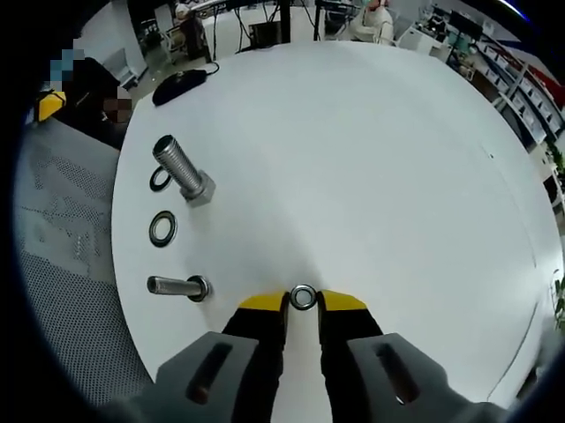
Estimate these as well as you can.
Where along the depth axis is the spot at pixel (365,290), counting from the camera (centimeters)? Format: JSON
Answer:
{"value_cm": 12.3}
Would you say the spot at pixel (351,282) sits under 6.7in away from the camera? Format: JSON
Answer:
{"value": true}
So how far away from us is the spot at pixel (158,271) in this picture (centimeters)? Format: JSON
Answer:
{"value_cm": 12.6}
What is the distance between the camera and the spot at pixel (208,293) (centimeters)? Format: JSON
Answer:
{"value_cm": 12.0}
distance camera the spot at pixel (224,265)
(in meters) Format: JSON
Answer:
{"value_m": 0.131}
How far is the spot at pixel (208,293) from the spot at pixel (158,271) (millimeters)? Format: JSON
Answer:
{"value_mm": 57}
